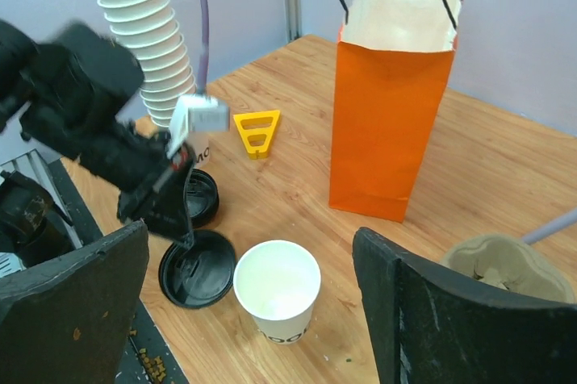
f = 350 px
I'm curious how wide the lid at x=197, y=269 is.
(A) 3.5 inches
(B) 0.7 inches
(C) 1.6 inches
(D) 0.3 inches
A
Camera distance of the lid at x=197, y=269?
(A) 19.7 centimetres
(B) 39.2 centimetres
B
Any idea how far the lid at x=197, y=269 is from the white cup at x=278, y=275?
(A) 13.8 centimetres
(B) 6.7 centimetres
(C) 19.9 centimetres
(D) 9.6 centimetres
D
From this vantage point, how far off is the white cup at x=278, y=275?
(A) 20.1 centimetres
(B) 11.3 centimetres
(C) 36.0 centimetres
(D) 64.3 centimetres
C
